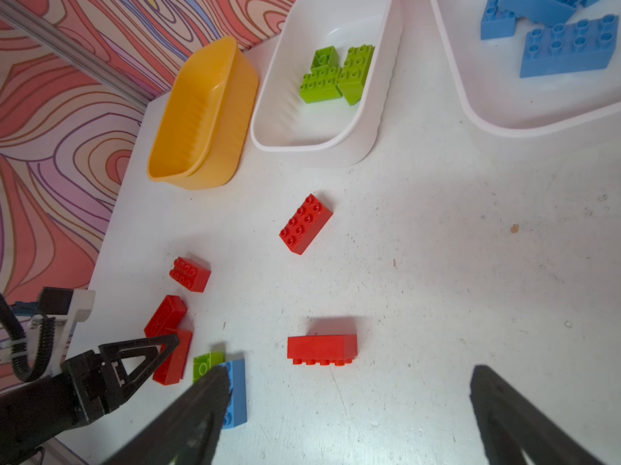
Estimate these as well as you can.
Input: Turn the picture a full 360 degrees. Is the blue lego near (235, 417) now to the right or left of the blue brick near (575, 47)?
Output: left
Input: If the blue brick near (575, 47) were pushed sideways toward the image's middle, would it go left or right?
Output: left
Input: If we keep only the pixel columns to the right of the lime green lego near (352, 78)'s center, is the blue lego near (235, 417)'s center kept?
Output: no
